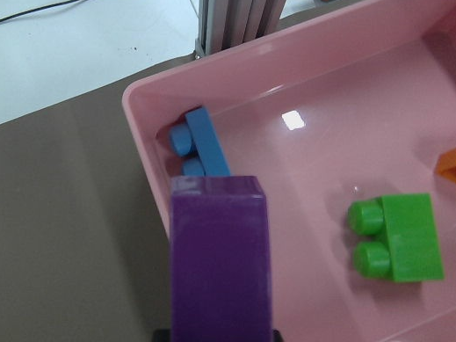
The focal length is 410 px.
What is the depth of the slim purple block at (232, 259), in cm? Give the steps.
True size ≈ 2.9 cm
Edge pixels: (171, 259), (270, 259)
Size in pixels = 270 - 171 = 99 px
Distance = focal length · true size / size in pixels = 410 · 2.9 / 99 = 12.0 cm
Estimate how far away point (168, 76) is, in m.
0.28
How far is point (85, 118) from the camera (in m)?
0.38
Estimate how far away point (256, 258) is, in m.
0.12
